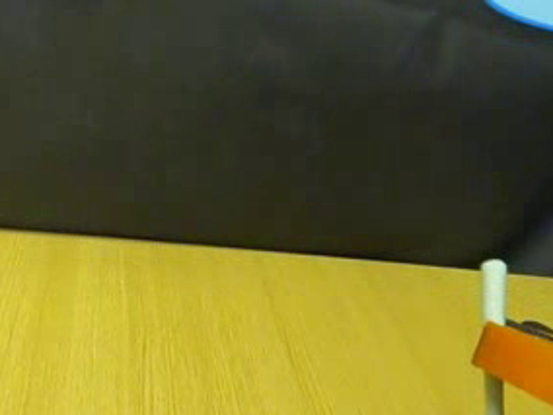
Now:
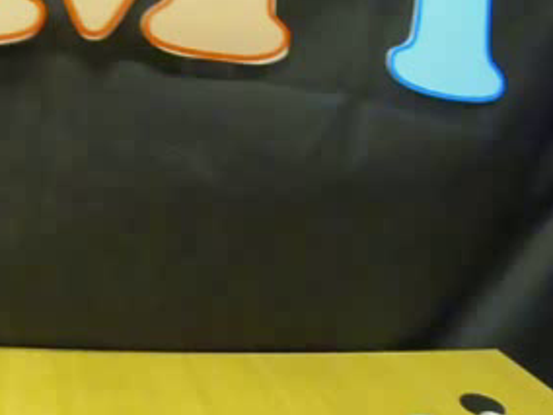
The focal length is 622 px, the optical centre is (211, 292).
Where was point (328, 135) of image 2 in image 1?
[415, 49]
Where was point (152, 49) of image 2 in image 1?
out of view
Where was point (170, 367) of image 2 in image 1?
[240, 267]
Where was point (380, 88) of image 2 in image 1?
[472, 10]
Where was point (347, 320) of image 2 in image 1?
[418, 235]
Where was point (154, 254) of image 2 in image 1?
[234, 156]
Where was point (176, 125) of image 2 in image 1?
[263, 31]
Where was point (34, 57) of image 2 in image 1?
out of view
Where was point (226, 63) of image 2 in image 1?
out of view
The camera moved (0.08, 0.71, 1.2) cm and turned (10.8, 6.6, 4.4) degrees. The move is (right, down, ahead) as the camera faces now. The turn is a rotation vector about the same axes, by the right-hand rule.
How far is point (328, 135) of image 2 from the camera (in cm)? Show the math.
Match in image 1: (415, 49)
Lens distortion: too large to triangulate
Depth: about 63.4 cm
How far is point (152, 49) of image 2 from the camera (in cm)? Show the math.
Match in image 1: out of view, so can't triangulate
Depth: about 54.1 cm
